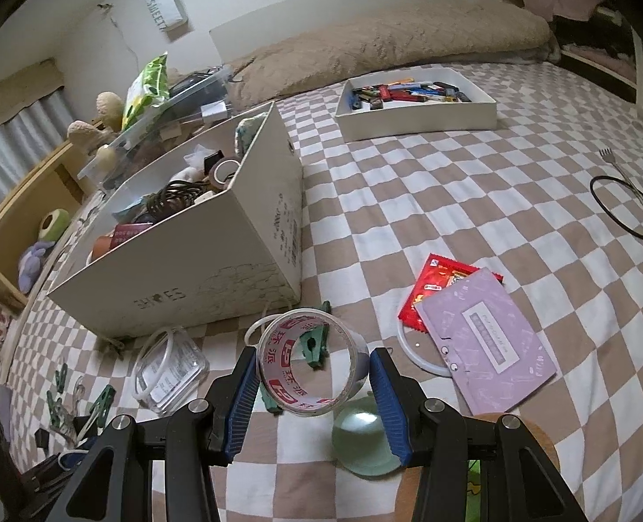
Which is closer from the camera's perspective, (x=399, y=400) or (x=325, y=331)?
(x=399, y=400)

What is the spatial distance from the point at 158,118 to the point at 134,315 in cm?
37.0

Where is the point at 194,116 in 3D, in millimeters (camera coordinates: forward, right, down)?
(414, -232, -275)

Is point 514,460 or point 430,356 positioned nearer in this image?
point 514,460

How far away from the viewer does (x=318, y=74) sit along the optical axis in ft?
2.406

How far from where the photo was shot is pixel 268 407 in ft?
0.527

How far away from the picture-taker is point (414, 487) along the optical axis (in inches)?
3.78

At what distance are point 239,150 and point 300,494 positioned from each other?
0.315 m

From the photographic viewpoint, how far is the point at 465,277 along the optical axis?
0.173 metres

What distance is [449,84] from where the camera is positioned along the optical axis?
19.95 inches

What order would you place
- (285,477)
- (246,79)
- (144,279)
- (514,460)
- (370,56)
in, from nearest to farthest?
(514,460), (285,477), (144,279), (370,56), (246,79)

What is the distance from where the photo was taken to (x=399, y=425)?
2.72 inches

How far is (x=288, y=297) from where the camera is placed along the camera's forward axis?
21.6 cm

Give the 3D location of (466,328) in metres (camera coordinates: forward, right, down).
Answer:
(0.151, 0.093, 0.041)

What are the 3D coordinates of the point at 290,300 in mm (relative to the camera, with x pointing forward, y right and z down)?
(218, -25, 32)

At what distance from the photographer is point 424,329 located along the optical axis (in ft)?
0.556

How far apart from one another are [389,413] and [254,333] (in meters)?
0.158

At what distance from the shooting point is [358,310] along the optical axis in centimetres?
19.9

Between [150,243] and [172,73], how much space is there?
3.950 ft

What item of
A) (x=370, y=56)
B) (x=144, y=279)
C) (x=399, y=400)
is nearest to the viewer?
(x=399, y=400)

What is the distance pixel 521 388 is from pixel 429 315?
0.080m

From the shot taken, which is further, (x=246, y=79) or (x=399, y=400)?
(x=246, y=79)

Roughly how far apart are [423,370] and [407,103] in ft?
1.710
